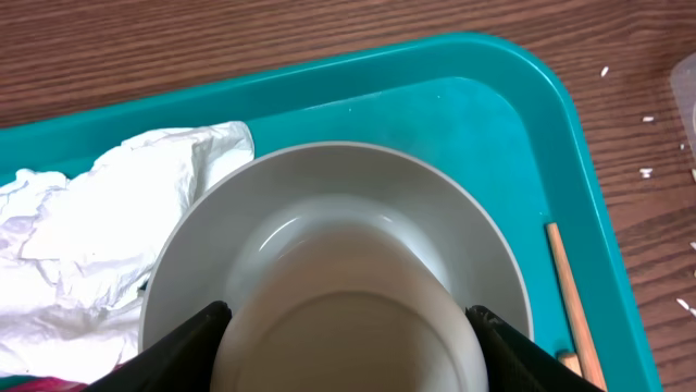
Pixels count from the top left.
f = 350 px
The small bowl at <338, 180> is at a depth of 12.6 centimetres.
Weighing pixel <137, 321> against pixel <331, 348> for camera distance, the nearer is pixel <331, 348>.
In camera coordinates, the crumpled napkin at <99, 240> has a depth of 13.2 centimetres.
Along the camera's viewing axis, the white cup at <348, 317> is 6.9 centimetres out.
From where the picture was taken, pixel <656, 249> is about 16.3 centimetres away.
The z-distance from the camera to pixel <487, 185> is 16.2 centimetres.
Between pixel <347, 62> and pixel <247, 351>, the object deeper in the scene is pixel <347, 62>.
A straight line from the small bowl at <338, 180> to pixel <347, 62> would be 6.0 centimetres long.
